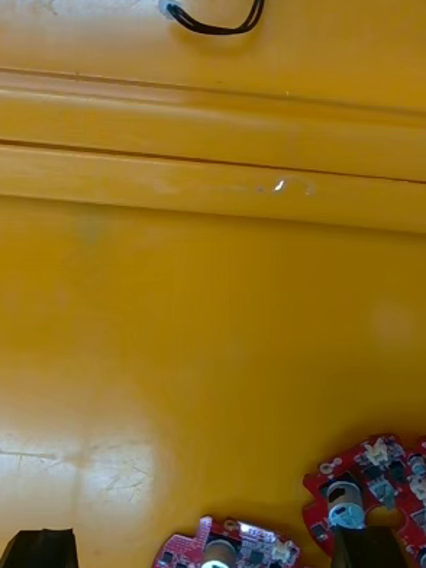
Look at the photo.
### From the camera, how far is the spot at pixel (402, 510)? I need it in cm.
27.2

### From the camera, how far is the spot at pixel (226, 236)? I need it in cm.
24.0

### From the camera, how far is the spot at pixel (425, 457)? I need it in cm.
26.0

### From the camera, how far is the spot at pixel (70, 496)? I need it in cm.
28.4

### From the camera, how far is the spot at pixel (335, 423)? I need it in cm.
26.9

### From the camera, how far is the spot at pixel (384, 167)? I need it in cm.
16.8

